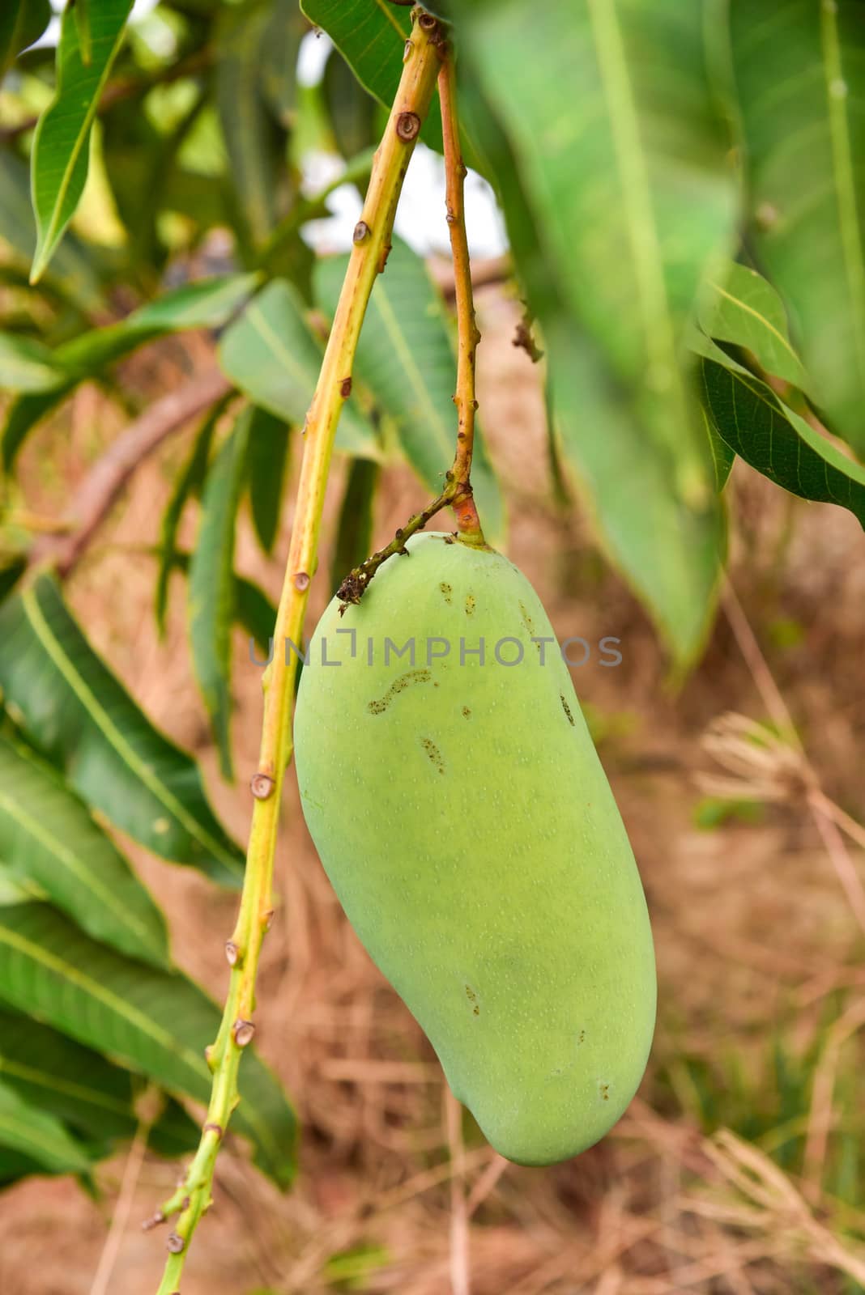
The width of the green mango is 6 cm.
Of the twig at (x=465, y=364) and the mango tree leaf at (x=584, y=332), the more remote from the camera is the twig.
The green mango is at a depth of 32 cm.
